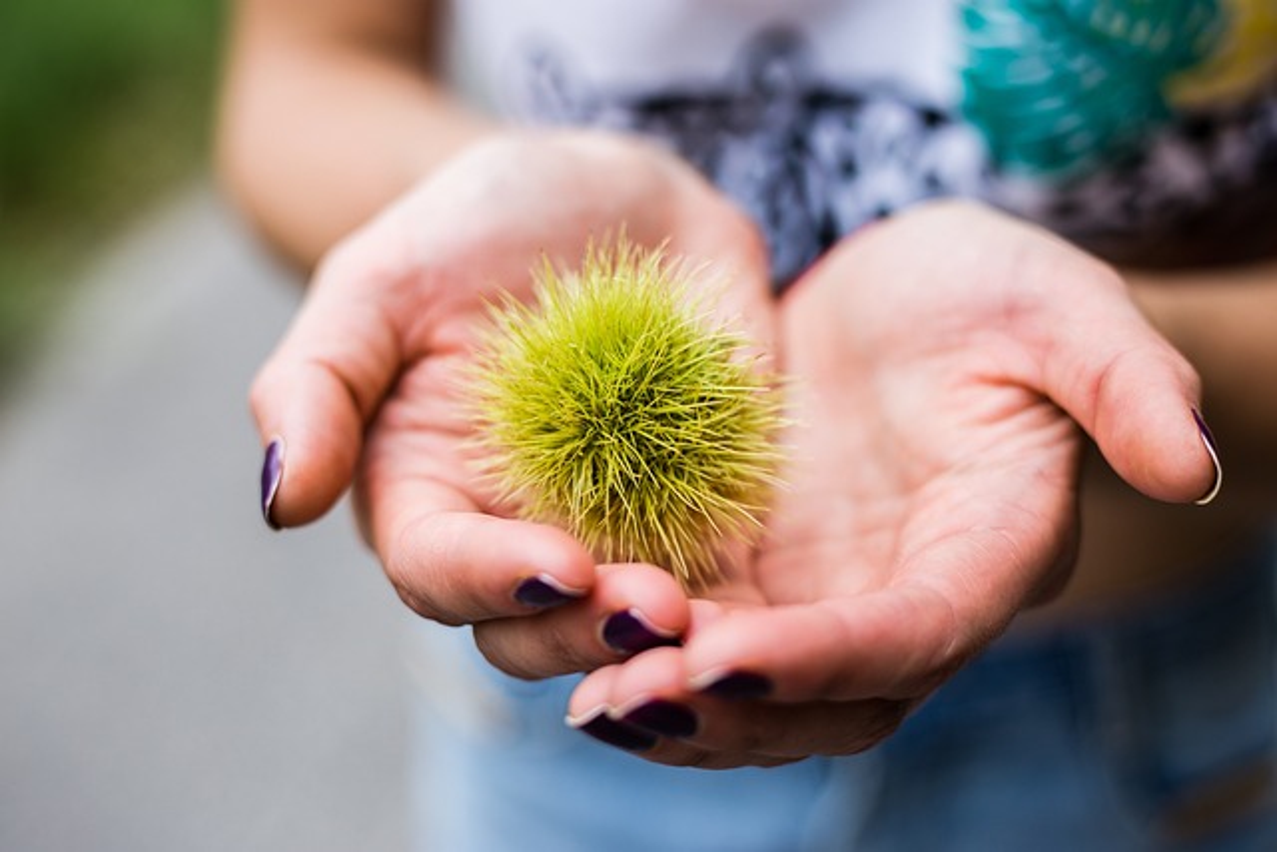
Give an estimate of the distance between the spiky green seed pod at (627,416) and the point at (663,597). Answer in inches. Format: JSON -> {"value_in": 2.0}
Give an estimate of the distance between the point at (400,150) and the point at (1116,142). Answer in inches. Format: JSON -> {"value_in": 6.3}
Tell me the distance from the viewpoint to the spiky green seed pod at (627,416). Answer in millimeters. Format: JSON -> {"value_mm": 360}
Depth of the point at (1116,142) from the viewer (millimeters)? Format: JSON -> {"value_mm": 420}
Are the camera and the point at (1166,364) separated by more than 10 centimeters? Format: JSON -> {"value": true}
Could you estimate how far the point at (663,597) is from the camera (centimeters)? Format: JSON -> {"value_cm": 31.8}
